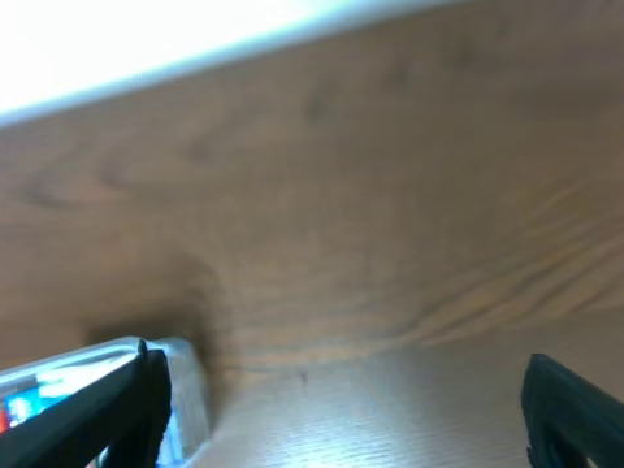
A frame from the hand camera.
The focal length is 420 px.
From the lens, the spot at pixel <90, 120> is about 534 mm away.
The extra depth of the spot at pixel <204, 141> over the spot at pixel <547, 190> is 88 mm.
The distance from the spot at pixel <204, 141> to the spot at pixel <547, 190> is 378 mm.
Between the spot at pixel <165, 381> and the spot at pixel <326, 147>, the more distant from the lens is the spot at pixel <326, 147>.
The spot at pixel <165, 381> and the spot at pixel <332, 373> are 355 mm apart.
The spot at pixel <332, 373> appears at a camera distance of 430 mm.
